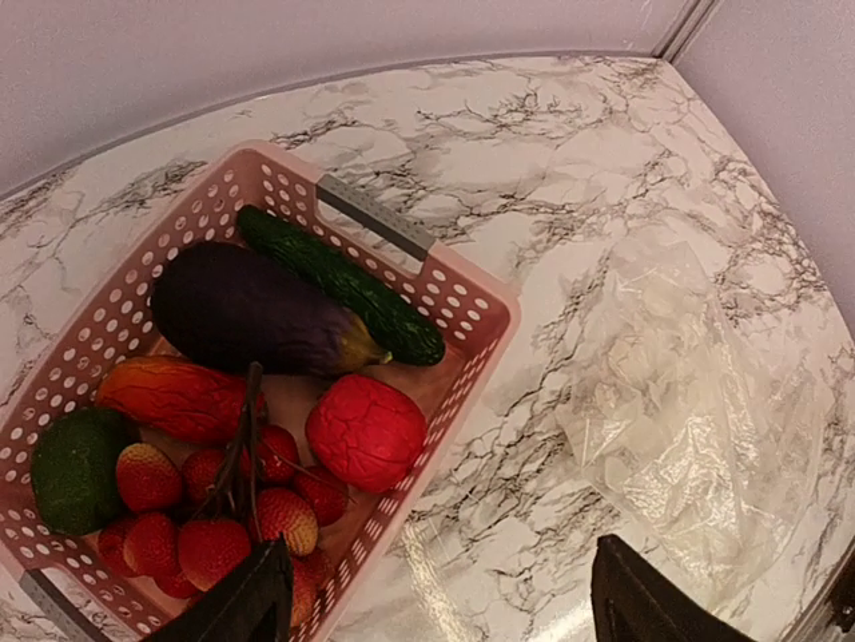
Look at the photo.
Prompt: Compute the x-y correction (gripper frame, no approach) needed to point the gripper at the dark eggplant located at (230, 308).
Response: 11.5 centimeters left and 0.2 centimeters up

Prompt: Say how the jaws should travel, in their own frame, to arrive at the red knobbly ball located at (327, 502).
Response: 6.2 centimeters left, 9.9 centimeters down and 11.2 centimeters forward

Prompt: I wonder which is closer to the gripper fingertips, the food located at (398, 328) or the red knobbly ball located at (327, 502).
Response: The red knobbly ball

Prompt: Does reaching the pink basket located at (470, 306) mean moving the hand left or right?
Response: Right

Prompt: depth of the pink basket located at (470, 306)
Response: 26.7 centimeters

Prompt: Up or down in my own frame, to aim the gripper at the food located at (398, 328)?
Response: Down

